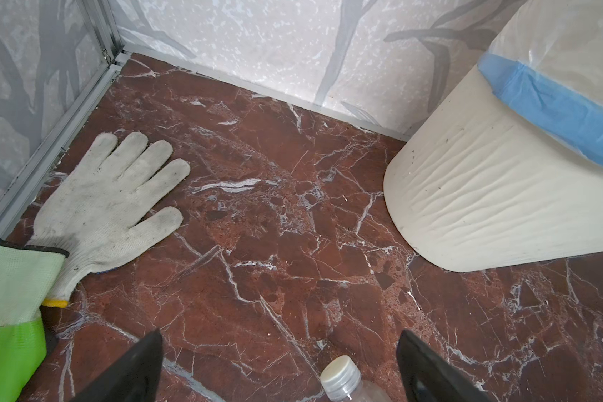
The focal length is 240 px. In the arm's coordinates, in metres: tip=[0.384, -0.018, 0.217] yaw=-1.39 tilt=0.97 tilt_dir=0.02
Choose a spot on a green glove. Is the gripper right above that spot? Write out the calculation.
Green glove: pixel (24, 277)
Where the gripper would land: (235, 345)
Gap right in the image ≈ -0.206 m
Gap up in the image ≈ 0.055 m
Image right, in the arm's axes = (cos(yaw), sin(yaw)) = (cos(-1.39), sin(-1.39)) = (0.180, -0.984)
Image up, in the arm's axes = (-sin(yaw), cos(yaw)) = (0.984, 0.180)
Move = gap right * image right + gap up * image up = -0.206 * (0.180, -0.984) + 0.055 * (0.984, 0.180) = (0.017, 0.213) m
Goal = tip + move = (0.384, -0.018) + (0.017, 0.213) = (0.401, 0.195) m
Length of the move = sqrt(0.017^2 + 0.213^2) = 0.214 m
Lined up (within 0.02 m)? 0.214 >= 0.02, so no
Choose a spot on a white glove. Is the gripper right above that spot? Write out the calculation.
White glove: pixel (89, 216)
Where the gripper would land: (235, 345)
Gap right in the image ≈ -0.180 m
Gap up in the image ≈ 0.125 m
Image right, in the arm's axes = (cos(yaw), sin(yaw)) = (cos(-1.39), sin(-1.39)) = (0.180, -0.984)
Image up, in the arm's axes = (-sin(yaw), cos(yaw)) = (0.984, 0.180)
Move = gap right * image right + gap up * image up = -0.180 * (0.180, -0.984) + 0.125 * (0.984, 0.180) = (0.091, 0.200) m
Goal = tip + move = (0.384, -0.018) + (0.091, 0.200) = (0.475, 0.182) m
Length of the move = sqrt(0.091^2 + 0.200^2) = 0.220 m
Lined up (within 0.02 m)? 0.220 >= 0.02, so no
